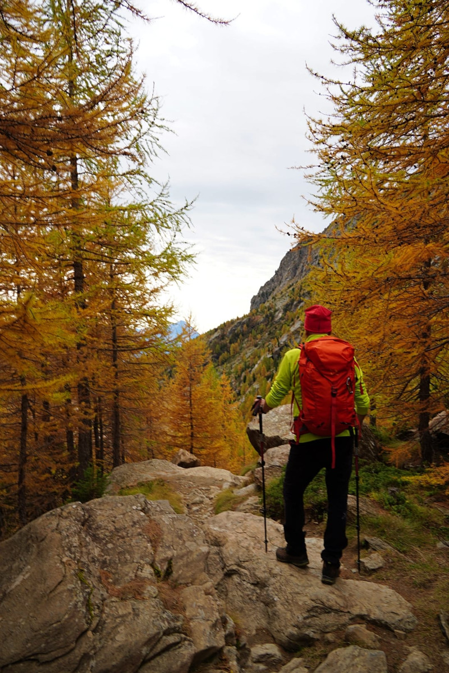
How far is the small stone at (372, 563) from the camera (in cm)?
419.5
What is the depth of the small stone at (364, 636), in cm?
296.5
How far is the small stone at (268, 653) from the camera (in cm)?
299.6
